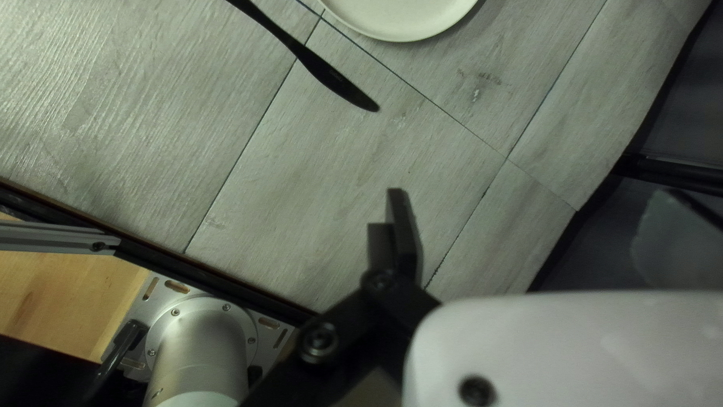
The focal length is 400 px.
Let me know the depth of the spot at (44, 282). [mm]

Roughly 432 mm from the viewpoint.

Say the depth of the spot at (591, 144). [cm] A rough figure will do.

I'd say 59 cm.

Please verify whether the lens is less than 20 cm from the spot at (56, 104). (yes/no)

no

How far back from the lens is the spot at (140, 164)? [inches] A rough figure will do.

17 in.

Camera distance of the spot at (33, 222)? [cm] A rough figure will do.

The depth is 39 cm.

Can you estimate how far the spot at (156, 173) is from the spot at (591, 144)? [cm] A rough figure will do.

~58 cm

